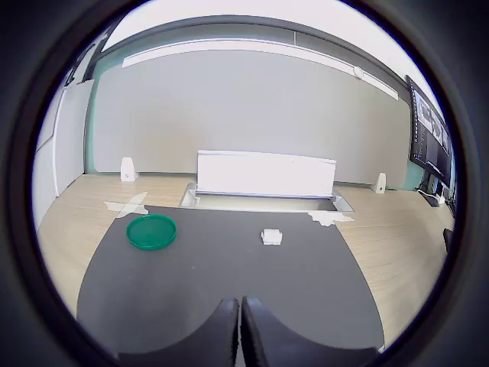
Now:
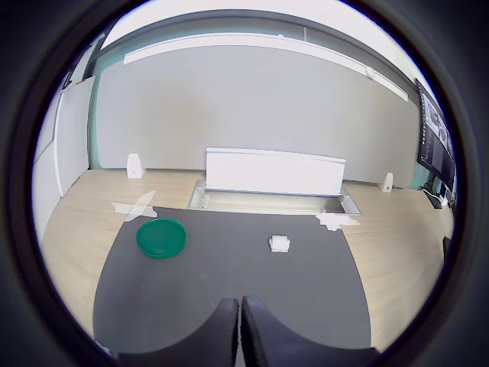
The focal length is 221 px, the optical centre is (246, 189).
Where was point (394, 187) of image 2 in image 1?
[387, 189]
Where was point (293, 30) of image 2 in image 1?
[284, 35]
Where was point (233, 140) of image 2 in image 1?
[224, 142]
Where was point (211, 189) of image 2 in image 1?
[202, 192]
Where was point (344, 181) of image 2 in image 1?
[335, 183]
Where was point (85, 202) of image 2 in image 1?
[80, 201]
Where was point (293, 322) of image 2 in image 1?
[292, 313]
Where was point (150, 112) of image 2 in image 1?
[145, 114]
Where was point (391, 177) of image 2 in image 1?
[384, 178]
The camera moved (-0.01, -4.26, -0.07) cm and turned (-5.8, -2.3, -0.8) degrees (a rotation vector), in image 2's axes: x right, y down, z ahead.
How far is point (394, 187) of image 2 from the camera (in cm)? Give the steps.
Match in image 1: (387, 189)
Lens distortion: too large to triangulate
Estimated depth ≈ 51.9 cm
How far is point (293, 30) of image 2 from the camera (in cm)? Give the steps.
Match in image 1: (284, 35)
Lens distortion: too large to triangulate
Estimated depth ≈ 30.9 cm
